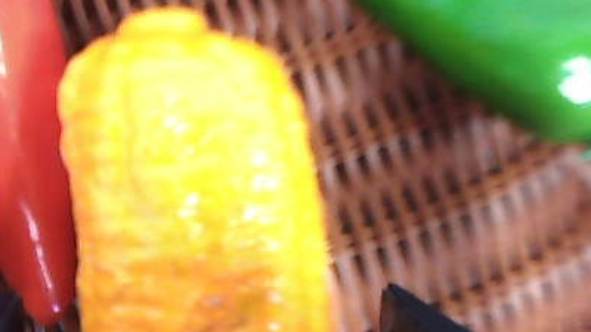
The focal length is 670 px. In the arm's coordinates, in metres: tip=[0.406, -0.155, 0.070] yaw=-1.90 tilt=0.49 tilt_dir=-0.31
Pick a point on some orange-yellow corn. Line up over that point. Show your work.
Orange-yellow corn: pixel (195, 279)
Spot straight below the gripper: (210, 306)
Error right in the image ~ -0.003 m
Error up in the image ~ 0.005 m
Image right, in the arm's axes = (cos(yaw), sin(yaw)) = (cos(-1.90), sin(-1.90)) = (-0.323, -0.946)
Image up, in the arm's axes = (-sin(yaw), cos(yaw)) = (0.946, -0.323)
Move = error right * image right + error up * image up = -0.003 * (-0.323, -0.946) + 0.005 * (0.946, -0.323) = (0.006, 0.001) m
New position = tip + move = (0.406, -0.155) + (0.006, 0.001) = (0.412, -0.154) m
Length of the move = sqrt(0.006**2 + 0.001**2) = 0.006 m
Lined up before moving (within 0.02 m)? 0.006 < 0.02, so yes
